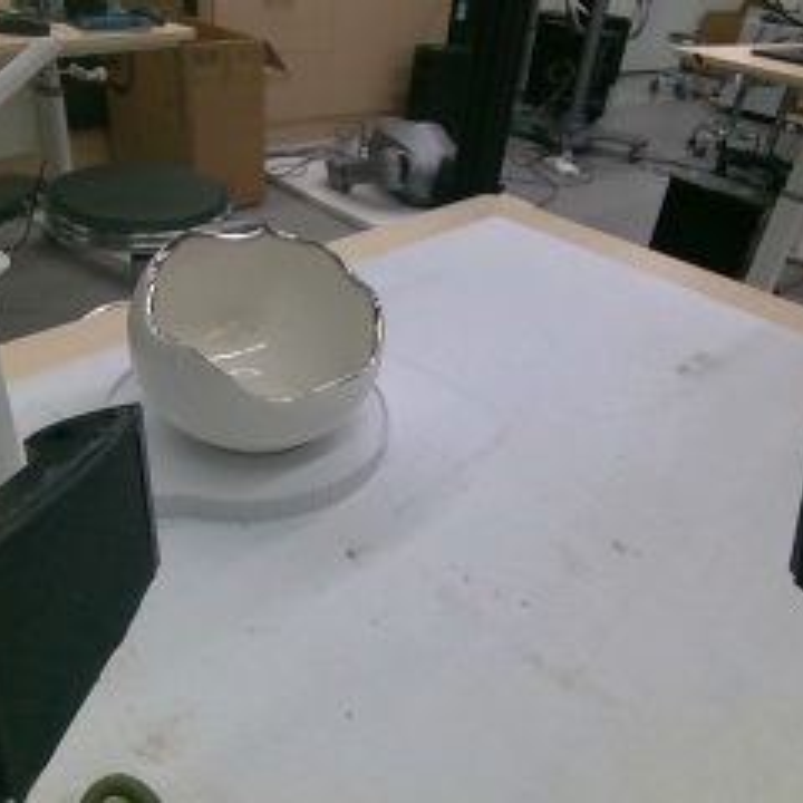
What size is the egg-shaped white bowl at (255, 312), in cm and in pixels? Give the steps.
Real size ≈ 13.0 cm
Edge pixels: (128, 337), (383, 337)
Apparent size = 383 − 128 = 255 px
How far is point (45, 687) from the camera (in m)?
0.066
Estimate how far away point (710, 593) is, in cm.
37.4
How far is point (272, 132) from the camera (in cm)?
313.5
